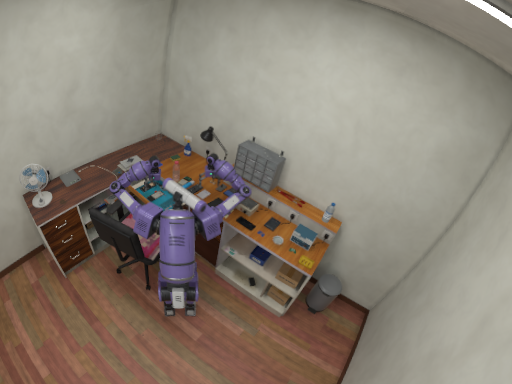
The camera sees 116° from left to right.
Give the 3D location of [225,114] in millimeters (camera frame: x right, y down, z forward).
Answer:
(-288, -731, 2305)

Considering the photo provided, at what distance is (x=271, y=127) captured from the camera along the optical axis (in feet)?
6.902

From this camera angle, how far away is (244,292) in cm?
234.0

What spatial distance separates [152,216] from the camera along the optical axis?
1.425 m

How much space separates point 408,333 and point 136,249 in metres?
1.972

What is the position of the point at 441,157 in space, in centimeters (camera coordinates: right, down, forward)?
(129.3, -24.1, 142.9)

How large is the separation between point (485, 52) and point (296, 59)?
4.413 feet

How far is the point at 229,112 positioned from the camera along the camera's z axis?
2.270 meters

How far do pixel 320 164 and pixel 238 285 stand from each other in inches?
53.76

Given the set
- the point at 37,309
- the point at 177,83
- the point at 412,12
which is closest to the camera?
the point at 412,12

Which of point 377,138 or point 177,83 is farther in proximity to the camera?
point 177,83

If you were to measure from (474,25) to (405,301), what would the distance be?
1.911 meters

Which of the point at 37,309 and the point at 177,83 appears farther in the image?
the point at 177,83

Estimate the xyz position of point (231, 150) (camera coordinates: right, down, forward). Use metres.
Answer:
(-0.240, -0.407, 2.457)

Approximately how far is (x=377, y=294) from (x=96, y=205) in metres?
2.899

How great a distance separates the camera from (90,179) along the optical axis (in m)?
2.032

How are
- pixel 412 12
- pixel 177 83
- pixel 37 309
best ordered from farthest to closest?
pixel 177 83, pixel 37 309, pixel 412 12

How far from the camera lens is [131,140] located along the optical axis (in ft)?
8.526

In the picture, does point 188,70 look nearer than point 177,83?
Yes

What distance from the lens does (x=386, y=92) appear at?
1.476 m

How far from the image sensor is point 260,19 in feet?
5.570

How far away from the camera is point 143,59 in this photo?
2.157m

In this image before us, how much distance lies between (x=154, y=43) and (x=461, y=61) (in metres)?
2.669
